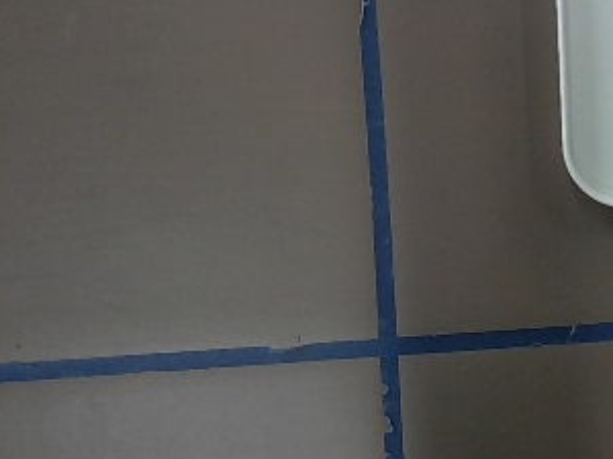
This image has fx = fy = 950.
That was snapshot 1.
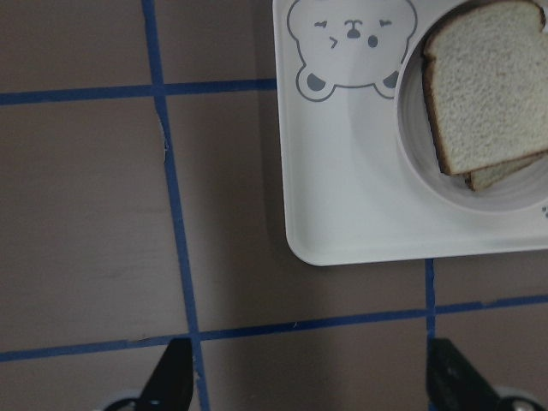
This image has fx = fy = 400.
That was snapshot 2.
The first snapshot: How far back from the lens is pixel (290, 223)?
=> 51.7 centimeters
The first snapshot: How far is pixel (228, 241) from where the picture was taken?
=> 52.0 centimeters
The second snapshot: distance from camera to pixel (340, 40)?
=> 35.9 centimeters
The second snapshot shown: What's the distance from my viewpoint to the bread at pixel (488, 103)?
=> 35.6 centimeters
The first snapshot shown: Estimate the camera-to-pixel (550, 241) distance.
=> 50.7 centimeters
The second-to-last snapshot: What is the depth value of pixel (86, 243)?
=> 52.5 centimeters
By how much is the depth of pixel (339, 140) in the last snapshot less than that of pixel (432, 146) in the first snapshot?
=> 13.7 centimeters
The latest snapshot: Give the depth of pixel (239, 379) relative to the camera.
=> 41.4 centimeters
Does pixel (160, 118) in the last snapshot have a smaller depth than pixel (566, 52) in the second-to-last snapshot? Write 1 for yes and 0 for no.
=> 1
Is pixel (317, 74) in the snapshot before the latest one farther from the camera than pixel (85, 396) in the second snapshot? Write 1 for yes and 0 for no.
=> 1
